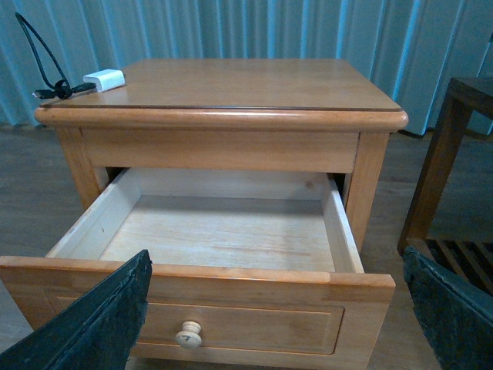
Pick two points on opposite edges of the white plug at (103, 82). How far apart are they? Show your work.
Physical size ≈ 3.0 cm
Edges: (101, 71), (106, 90)
Size in pixels = √((106 − 101)² + (90 − 71)²) = 20 px
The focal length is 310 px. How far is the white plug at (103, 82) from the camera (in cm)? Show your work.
Depth = focal length × physical size / size in pixels = 310 × 3.0 / 20 = 46.5 cm
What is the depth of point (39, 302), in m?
0.312
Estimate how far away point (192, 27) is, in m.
1.448
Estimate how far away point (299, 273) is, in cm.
27.0
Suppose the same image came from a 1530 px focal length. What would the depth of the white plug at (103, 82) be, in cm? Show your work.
Depth = focal length × physical size / size in pixels = 1530 × 3.0 / 20 = 229.5 cm
